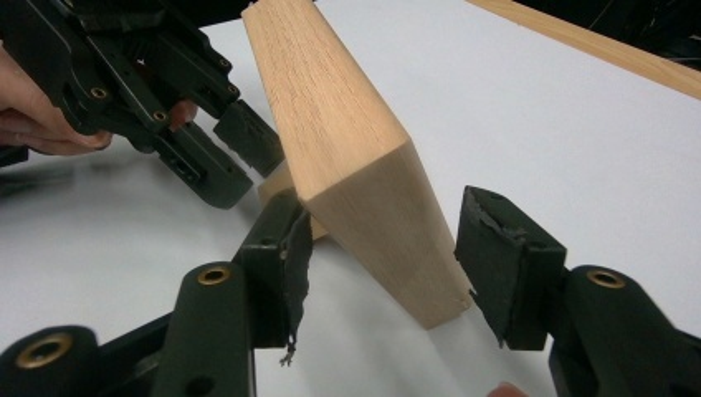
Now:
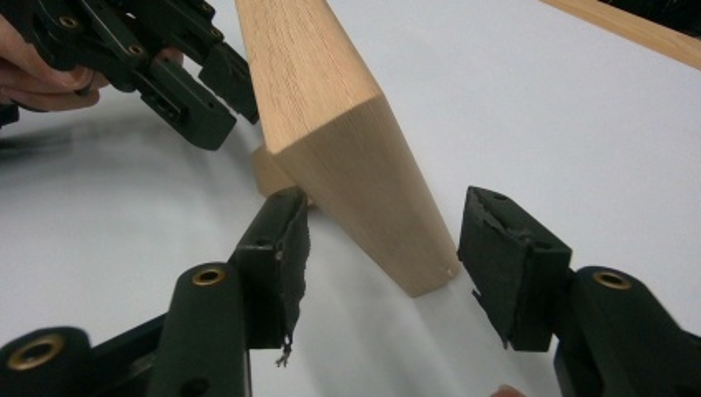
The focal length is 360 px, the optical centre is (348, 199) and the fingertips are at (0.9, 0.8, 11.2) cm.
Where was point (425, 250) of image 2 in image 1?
[442, 283]
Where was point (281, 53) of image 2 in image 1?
[304, 96]
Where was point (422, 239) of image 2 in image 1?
[441, 272]
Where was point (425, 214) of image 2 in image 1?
[444, 249]
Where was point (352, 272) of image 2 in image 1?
[364, 303]
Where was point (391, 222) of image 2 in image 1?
[413, 259]
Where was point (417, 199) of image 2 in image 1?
[439, 234]
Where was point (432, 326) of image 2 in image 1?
[447, 359]
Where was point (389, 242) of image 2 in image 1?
[406, 276]
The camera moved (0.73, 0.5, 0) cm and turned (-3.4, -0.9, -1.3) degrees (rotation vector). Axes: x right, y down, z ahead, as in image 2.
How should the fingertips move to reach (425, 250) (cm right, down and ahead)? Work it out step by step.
Same point in image 1: (442, 283)
Lens distortion: small
Corrected for the turn = (442, 283) rotated by (3.4, 0.9, 1.3) degrees = (445, 263)
Shift in x = 445 - 425 = 20 px
Pixels from centre = 445 - 348 = 97 px
Depth = (focal length * move right - pixels from centre * move ahead) / shift = (360 * 0.73 - 97 * 0) / 20 = (262.8 - 0) / 20 = 262.8 / 20 = 13.1 cm
Right of the camera = (x - centre x) * depth / focal length = (425 - 348) * 13.1 / 360 = 2.8 cm
Down from the camera = (y - centre y) * depth / focal length = (250 - 199) * 13.1 / 360 = 1.9 cm
Offset = (right, down, depth) - fingertips = (2.8, 1.9, 13.1) - (0.9, 0.8, 11.2) = (1.9, 1.1, 1.9) cm
Between the fingers? no
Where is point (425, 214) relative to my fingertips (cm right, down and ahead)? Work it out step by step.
Same point in image 1: (444, 249)
Lens distortion: small
Corrected for the turn = (444, 249) rotated by (3.4, 0.9, 1.3) degrees = (449, 230)
Shift in x = 449 - 425 = 24 px
Pixels from centre = 449 - 348 = 101 px
Depth = (focal length * move right - pixels from centre * move ahead) / shift = (360 * 0.73 - 101 * 0) / 24 = (262.8 - 0) / 24 = 262.8 / 24 = 11.0 cm
Right of the camera = (x - centre x) * depth / focal length = (425 - 348) * 11.0 / 360 = 2.4 cm
Down from the camera = (y - centre y) * depth / focal length = (214 - 199) * 11.0 / 360 = 0.5 cm
Offset = (right, down, depth) - fingertips = (2.4, 0.5, 11.0) - (0.9, 0.8, 11.2) = (1.5, -0.3, -0.2) cm
Between the fingers? yes
